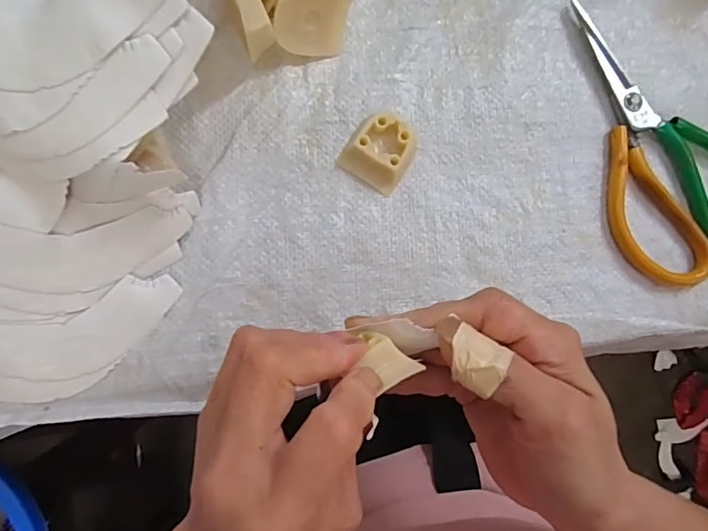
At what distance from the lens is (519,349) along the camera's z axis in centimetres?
19.7

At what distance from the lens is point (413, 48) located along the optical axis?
0.317 m

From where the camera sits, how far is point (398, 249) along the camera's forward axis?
0.986 ft

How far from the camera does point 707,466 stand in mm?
1027

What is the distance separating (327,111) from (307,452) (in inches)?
8.48

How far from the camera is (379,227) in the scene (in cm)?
30.1

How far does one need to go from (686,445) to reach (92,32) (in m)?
1.293

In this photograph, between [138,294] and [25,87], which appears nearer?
[25,87]

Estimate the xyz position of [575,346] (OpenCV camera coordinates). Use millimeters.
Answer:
(91, 33, 199)

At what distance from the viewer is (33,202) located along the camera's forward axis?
238 millimetres

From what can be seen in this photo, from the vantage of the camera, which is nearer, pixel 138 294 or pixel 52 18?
pixel 52 18

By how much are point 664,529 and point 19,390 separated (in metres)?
0.319

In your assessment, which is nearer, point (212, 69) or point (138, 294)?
point (138, 294)

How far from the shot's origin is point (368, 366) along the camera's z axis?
7.72 inches

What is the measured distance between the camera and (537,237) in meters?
0.312

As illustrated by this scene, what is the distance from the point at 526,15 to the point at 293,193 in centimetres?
19.6

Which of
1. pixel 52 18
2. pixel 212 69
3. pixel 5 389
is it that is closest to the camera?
pixel 52 18

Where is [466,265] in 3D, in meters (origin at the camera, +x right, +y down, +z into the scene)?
(0.069, 0.000, 0.304)

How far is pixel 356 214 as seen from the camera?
0.301m

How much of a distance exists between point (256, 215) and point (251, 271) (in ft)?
0.110

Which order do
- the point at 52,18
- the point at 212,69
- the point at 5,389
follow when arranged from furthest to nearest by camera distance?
the point at 212,69 → the point at 5,389 → the point at 52,18

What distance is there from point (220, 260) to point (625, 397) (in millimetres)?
1085

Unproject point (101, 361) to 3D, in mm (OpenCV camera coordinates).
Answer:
(-136, 52, 270)
